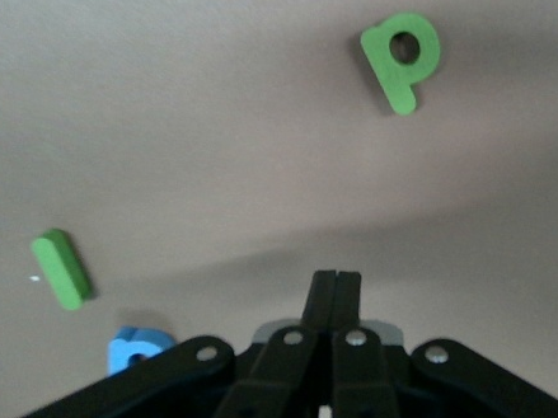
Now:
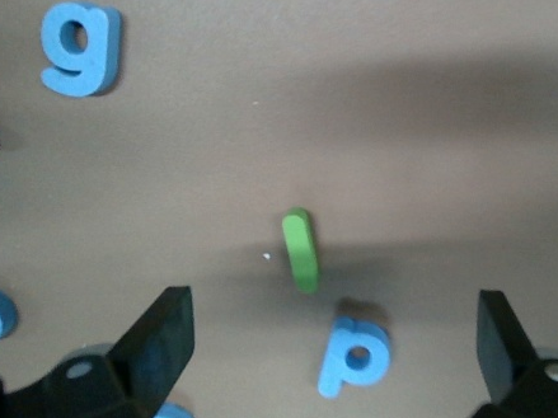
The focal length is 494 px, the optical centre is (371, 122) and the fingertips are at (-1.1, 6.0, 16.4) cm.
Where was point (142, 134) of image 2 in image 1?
out of view
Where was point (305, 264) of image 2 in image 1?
[64, 283]
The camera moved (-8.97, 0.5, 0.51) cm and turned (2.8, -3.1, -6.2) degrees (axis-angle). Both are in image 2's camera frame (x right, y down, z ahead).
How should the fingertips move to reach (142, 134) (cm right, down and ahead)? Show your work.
Same point in image 1: out of view, so can't triangulate
Depth ≈ 18.7 cm
Right of the camera = (x - centre x) · depth / focal length = (142 - 371) · 18.7 / 494 = -8.7 cm
Down from the camera = (y - centre y) · depth / focal length = (134 - 122) · 18.7 / 494 = 0.5 cm
From the fingertips = (right, down, depth) - fingertips = (-8.7, 0.5, 18.7) - (-1.1, 6.0, 16.4) = (-7.6, -5.5, 2.3) cm
Would closing now pinch that exact spot? no
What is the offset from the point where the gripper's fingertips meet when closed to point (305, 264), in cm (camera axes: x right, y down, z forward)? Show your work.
Same point in image 1: (64, 283)
Lens distortion: small
Corrected for the turn = (64, 283) rotated by (-2.8, 3.1, 6.2) degrees = (79, 272)
Shift in x = 79 - 305 = -226 px
Pixels from centre = 79 - 371 = -292 px
Depth = (focal length · move right - pixels from centre · move ahead) / shift = (494 · (-8.97) - (-292) · 0.51) / (-226) = (-4431.18 - (-148.92)) / (-226) = -4282.26 / (-226) = 18.9 cm
Right of the camera = (x - centre x) · depth / focal length = (305 - 371) · 18.9 / 494 = -2.5 cm
Down from the camera = (y - centre y) · depth / focal length = (264 - 122) · 18.9 / 494 = 5.4 cm
From the fingertips = (right, down, depth) - fingertips = (-2.5, 5.4, 18.9) - (-1.1, 6.0, 16.4) = (-1.4, -0.6, 2.5) cm
Would closing now pinch that exact spot? no
